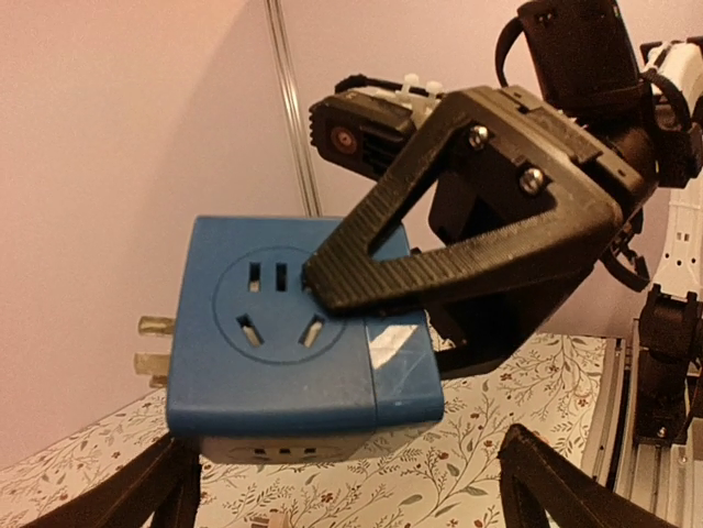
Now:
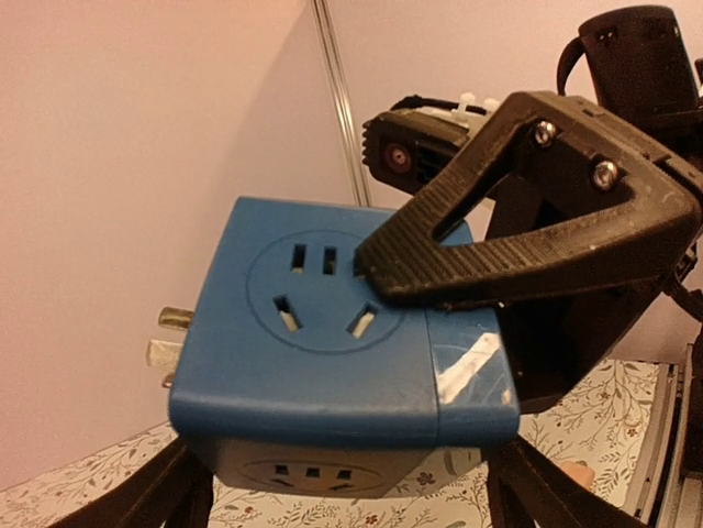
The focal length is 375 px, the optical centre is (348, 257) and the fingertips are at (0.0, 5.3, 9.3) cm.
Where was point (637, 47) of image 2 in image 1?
[576, 28]
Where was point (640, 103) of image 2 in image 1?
[581, 82]
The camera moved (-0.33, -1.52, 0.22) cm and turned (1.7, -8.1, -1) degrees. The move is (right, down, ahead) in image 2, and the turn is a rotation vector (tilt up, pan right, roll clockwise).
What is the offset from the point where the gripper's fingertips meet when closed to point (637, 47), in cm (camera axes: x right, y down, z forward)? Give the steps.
Match in image 1: (576, 28)
Lens distortion: too large to triangulate
Depth by eye ≈ 11.3 cm
Right of the camera ≈ 12.8 cm
Down from the camera ≈ -9.3 cm
From the fingertips = (right, down, depth) − fingertips = (12.8, -9.3, 11.3) − (0.0, 5.3, 9.3) = (12.8, -14.6, 2.0) cm
Would closing now pinch that exact spot? no
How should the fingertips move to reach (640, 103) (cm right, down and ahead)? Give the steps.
Match in image 1: (581, 82)
Lens distortion: too large to triangulate
Depth by eye ≈ 12.3 cm
Right of the camera ≈ 13.1 cm
Down from the camera ≈ -6.9 cm
From the fingertips = (right, down, depth) − fingertips = (13.1, -6.9, 12.3) − (0.0, 5.3, 9.3) = (13.1, -12.2, 3.0) cm
Would closing now pinch that exact spot? no
